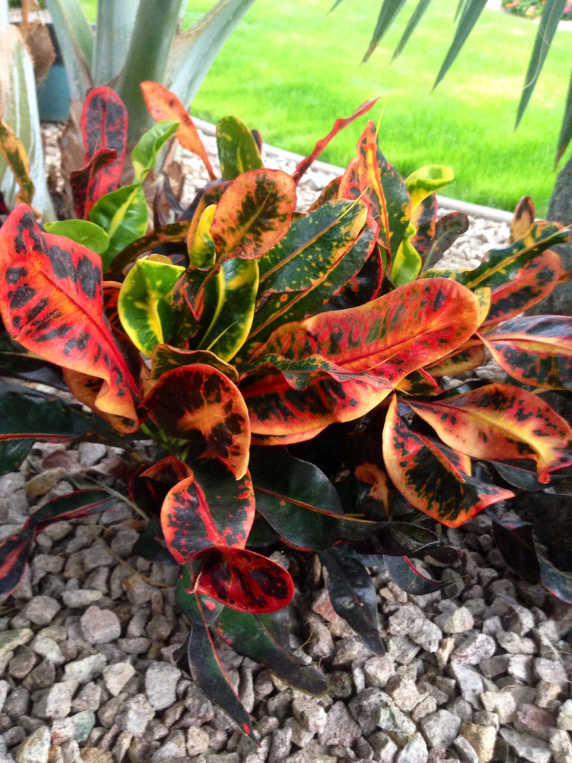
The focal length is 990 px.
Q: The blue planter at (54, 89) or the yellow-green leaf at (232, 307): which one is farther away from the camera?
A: the blue planter
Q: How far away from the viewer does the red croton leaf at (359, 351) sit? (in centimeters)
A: 80.2 centimetres
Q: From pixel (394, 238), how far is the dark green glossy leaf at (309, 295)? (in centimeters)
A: 12.1 centimetres
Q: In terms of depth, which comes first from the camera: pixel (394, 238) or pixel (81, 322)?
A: pixel (81, 322)
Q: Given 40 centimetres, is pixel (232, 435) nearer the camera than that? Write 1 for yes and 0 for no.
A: 0
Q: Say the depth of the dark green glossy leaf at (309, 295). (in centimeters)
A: 87.6 centimetres
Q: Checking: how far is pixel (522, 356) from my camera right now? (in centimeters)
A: 90.9 centimetres
